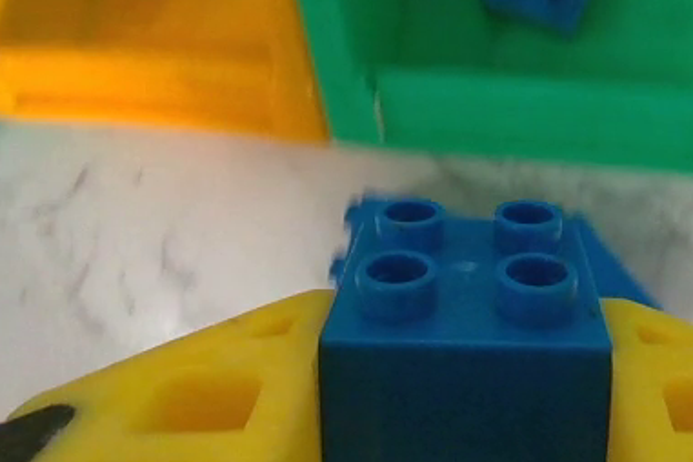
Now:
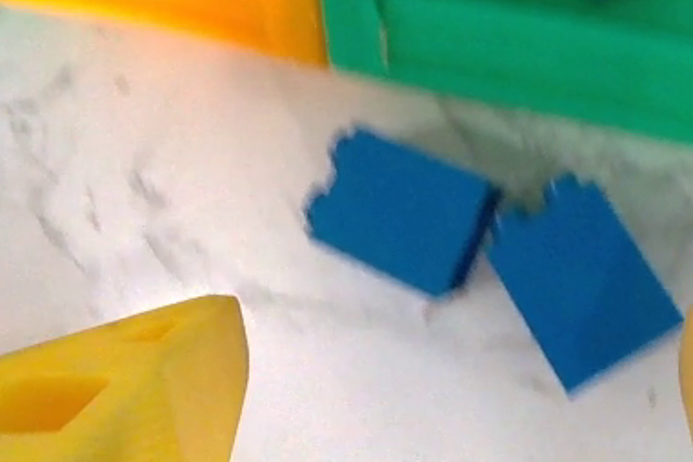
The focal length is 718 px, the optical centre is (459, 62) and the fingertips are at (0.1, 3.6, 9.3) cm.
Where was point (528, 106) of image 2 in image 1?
[513, 155]
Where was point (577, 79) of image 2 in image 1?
[554, 130]
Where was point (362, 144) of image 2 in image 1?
[371, 208]
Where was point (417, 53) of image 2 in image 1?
[410, 124]
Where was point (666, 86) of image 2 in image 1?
[630, 127]
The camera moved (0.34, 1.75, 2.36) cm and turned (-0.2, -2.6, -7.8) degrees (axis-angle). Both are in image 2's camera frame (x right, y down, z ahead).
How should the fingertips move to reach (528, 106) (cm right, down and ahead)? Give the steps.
Same point in image 1: (513, 155)
Lens distortion: small
Corrected for the turn = (513, 155) rotated by (0.2, 2.6, 7.8) degrees = (533, 162)
Shift in y = 162 − 106 = 56 px
Pixels from centre = 162 − 62 = 100 px
Depth = (focal length × move down − pixels from centre × move ahead) ÷ shift = (718 × 1.75 − 100 × 2.36) ÷ 56 = (1256.5 − 236) ÷ 56 = 1020.5 ÷ 56 = 18.2 cm
Right of the camera = (x − centre x) × depth ÷ focal length = (528 − 459) × 18.2 ÷ 718 = 1.7 cm
Down from the camera = (y − centre y) × depth ÷ focal length = (106 − 62) × 18.2 ÷ 718 = 1.1 cm
Offset = (right, down, depth) − fingertips = (1.7, 1.1, 18.2) − (0.1, 3.6, 9.3) = (1.6, -2.5, 8.9) cm
Would the fingertips close on that exact spot? no
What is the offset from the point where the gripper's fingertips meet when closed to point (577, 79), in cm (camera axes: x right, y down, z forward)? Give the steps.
Same point in image 1: (554, 130)
Lens distortion: small
Corrected for the turn = (554, 130) rotated by (0.2, 2.6, 7.8) degrees = (577, 142)
Shift in y = 142 − 79 = 63 px
Pixels from centre = 142 − 62 = 80 px
Depth = (focal length × move down − pixels from centre × move ahead) ÷ shift = (718 × 1.75 − 80 × 2.36) ÷ 63 = (1256.5 − 188.8) ÷ 63 = 1067.7 ÷ 63 = 16.9 cm
Right of the camera = (x − centre x) × depth ÷ focal length = (577 − 459) × 16.9 ÷ 718 = 2.8 cm
Down from the camera = (y − centre y) × depth ÷ focal length = (79 − 62) × 16.9 ÷ 718 = 0.4 cm
Offset = (right, down, depth) − fingertips = (2.8, 0.4, 16.9) − (0.1, 3.6, 9.3) = (2.7, -3.2, 7.6) cm
Would the fingertips close on that exact spot? no
